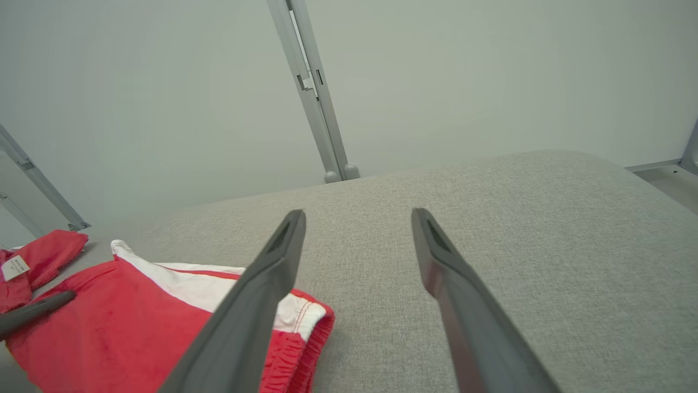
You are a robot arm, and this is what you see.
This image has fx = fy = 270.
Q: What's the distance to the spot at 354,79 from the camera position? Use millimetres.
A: 622 millimetres
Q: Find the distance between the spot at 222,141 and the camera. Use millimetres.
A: 713 millimetres
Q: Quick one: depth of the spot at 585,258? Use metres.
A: 0.206 metres
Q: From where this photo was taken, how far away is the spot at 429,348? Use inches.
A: 7.0 inches
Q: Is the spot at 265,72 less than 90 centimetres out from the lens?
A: Yes
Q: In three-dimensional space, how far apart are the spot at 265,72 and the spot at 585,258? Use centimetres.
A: 64.9 centimetres
